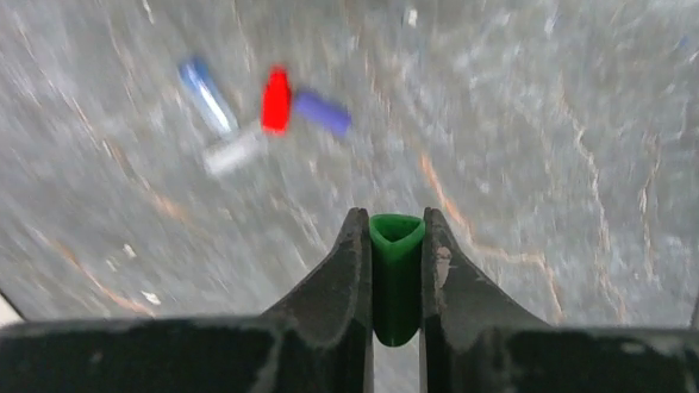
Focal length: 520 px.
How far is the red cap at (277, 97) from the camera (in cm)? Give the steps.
Real size ≈ 3.6 cm
Endpoints: (273, 132), (281, 67)
Apparent size = √((281 - 273)² + (132 - 67)²) = 65 px
Depth = focal length · real size / apparent size = 520 · 3.6 / 65 = 28.8 cm
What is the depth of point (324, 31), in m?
0.253
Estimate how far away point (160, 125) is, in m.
0.291
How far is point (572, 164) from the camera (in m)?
0.285
